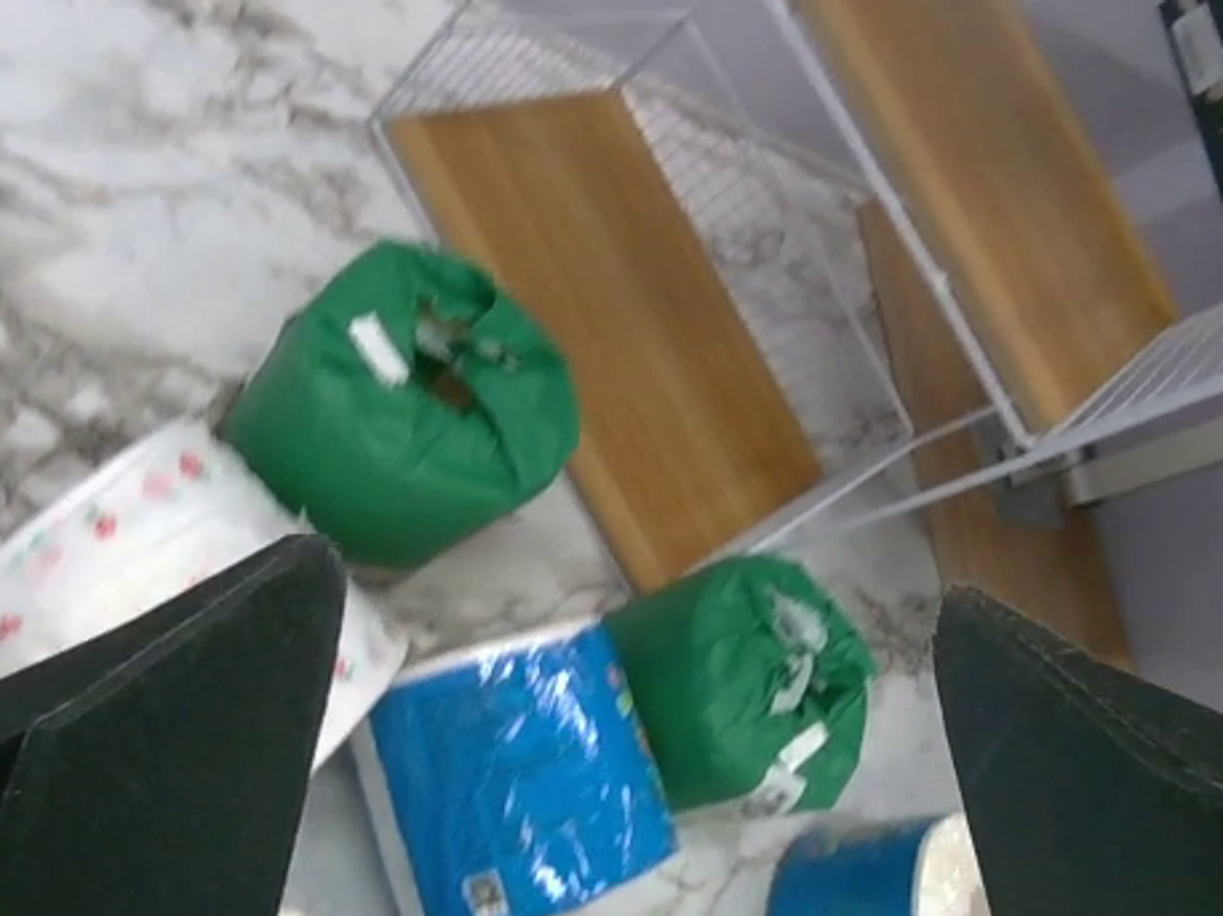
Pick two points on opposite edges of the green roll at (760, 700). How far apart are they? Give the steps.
Real span: about 10.8 cm
Opposite edges: (713, 568), (799, 809)
Span in the image = sqrt((799 - 713)^2 + (809 - 568)^2) = 256 px
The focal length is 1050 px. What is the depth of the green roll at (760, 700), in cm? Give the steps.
Distance = focal length * real span / span in the image = 1050 * 10.8 / 256 = 44.3 cm
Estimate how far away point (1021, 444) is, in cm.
40.3
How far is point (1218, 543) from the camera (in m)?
0.832
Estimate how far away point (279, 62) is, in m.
0.535
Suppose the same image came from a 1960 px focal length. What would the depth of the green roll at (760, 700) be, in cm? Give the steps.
Distance = focal length * real span / span in the image = 1960 * 10.8 / 256 = 82.7 cm
